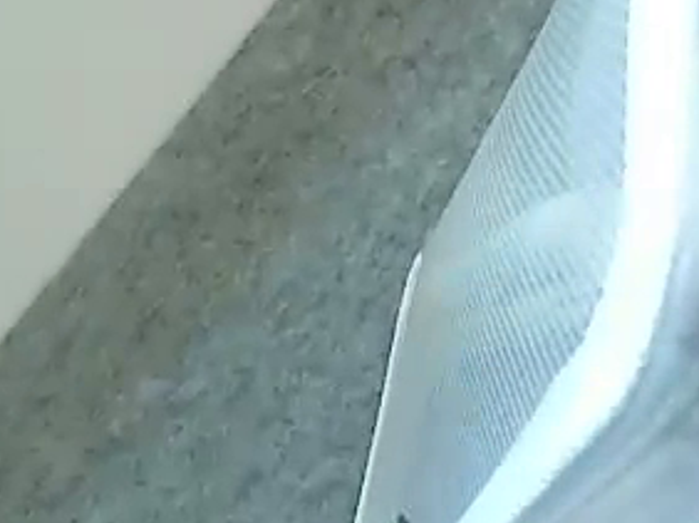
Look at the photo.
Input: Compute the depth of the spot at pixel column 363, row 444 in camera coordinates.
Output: 32.8 centimeters
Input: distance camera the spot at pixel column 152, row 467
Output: 37.5 centimeters
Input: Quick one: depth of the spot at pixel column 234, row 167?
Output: 44.2 centimeters
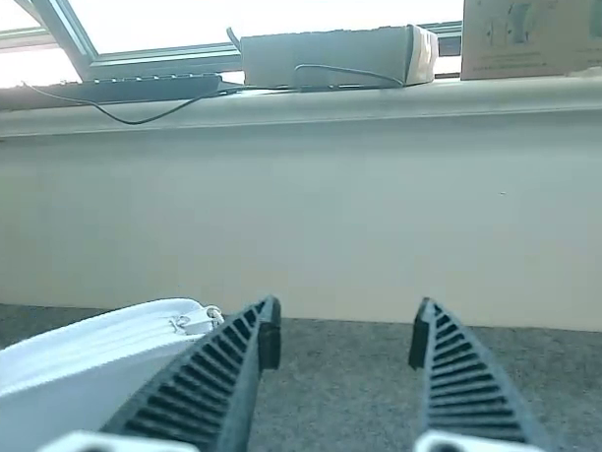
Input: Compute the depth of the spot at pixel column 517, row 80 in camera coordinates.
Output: 37.6 centimeters
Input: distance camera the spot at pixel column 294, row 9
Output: 74.3 centimeters
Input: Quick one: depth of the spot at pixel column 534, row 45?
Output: 36.3 centimeters
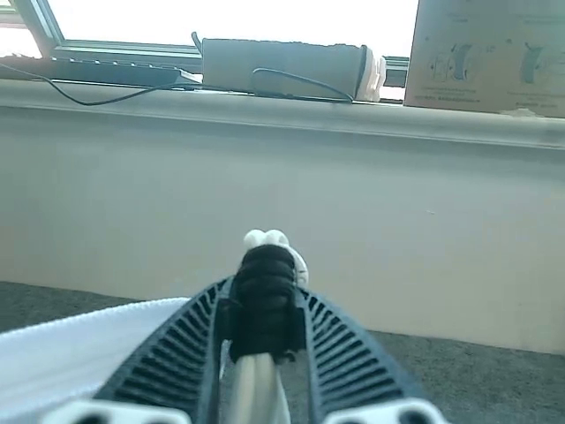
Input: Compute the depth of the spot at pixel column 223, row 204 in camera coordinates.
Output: 46.6 centimeters
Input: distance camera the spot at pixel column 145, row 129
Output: 43.6 centimeters
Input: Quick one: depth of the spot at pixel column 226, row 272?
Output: 49.4 centimeters
